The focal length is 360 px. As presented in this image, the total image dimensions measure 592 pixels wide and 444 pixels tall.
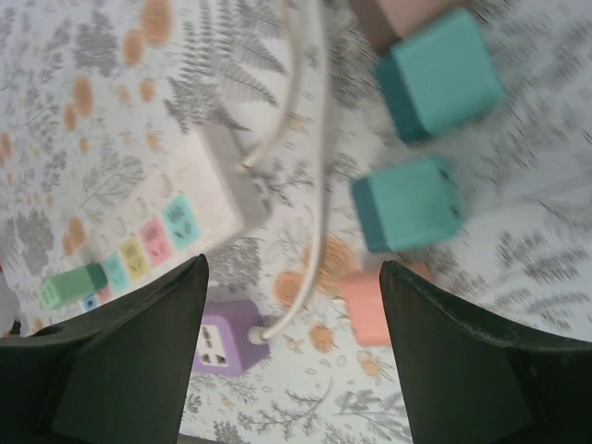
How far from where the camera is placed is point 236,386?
32.2 cm

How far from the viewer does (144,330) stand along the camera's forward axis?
8.9cm

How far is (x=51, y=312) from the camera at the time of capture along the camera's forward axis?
0.567 meters

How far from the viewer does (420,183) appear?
166 millimetres

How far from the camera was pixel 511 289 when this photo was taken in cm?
17.7

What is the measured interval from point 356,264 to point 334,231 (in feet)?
0.080

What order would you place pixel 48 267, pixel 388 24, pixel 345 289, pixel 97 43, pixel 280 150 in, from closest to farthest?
pixel 388 24 → pixel 345 289 → pixel 280 150 → pixel 97 43 → pixel 48 267

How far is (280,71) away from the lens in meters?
0.230

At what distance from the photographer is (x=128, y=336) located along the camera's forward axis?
80 mm

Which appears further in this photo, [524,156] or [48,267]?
[48,267]

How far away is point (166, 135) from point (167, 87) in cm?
3.9

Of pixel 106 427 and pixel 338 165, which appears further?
pixel 338 165

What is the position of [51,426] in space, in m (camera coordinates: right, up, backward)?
(-0.041, -0.035, -0.061)

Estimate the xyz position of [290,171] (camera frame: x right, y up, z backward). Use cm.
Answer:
(-0.5, 3.2, -24.1)

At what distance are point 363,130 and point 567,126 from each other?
94mm

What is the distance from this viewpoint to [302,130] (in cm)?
22.9

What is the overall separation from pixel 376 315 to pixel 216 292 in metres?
0.164

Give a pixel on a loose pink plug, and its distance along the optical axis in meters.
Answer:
[370, 305], 0.193 meters
